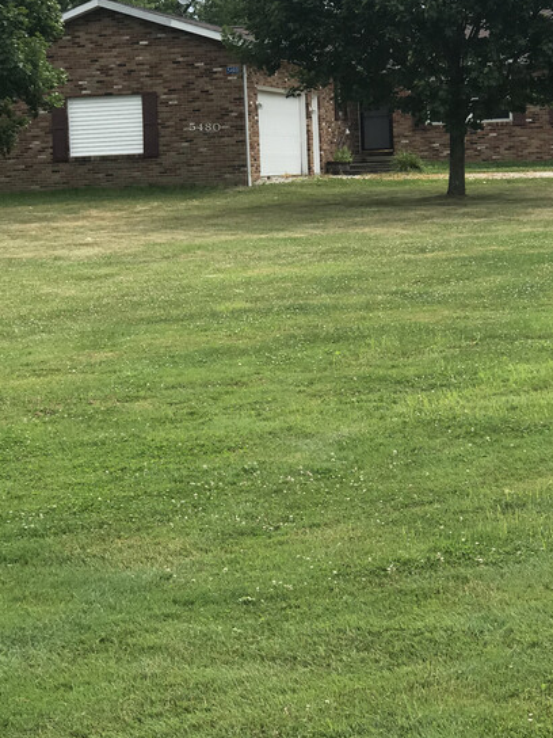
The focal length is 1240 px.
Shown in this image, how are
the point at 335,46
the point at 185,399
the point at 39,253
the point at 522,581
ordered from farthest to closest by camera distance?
1. the point at 335,46
2. the point at 39,253
3. the point at 185,399
4. the point at 522,581

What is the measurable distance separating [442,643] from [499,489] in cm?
187

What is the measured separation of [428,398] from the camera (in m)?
8.05

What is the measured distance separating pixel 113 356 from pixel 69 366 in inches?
18.6

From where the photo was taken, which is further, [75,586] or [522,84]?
[522,84]

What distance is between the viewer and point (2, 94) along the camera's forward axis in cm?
2328

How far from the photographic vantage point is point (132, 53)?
31.1 meters

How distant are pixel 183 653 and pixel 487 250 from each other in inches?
498

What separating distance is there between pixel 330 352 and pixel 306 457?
3.00 metres

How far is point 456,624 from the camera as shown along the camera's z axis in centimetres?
446

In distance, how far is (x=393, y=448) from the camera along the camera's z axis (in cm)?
696

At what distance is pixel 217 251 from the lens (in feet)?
59.0

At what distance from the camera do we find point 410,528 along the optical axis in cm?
560

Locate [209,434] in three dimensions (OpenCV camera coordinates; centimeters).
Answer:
(-40, 40, 751)

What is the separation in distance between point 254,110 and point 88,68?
430 centimetres

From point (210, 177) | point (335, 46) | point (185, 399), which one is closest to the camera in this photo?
point (185, 399)

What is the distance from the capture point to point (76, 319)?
39.8ft

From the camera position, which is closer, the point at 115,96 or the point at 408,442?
the point at 408,442

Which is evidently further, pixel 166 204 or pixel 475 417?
pixel 166 204

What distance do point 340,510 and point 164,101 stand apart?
87.2 feet

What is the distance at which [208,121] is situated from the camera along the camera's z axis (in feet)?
102

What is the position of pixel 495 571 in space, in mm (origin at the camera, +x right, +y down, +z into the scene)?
(880, 815, 4981)

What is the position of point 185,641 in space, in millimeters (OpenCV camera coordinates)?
(-329, 980, 4510)
